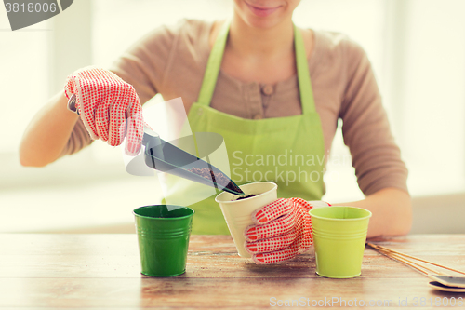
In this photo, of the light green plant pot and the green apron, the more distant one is the green apron.
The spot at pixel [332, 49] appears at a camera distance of 131cm.
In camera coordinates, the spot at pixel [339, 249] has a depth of 89cm.
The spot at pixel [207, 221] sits 124cm from the camera.
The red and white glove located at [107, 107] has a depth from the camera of 90cm.
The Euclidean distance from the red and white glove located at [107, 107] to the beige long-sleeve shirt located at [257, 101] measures 43cm.
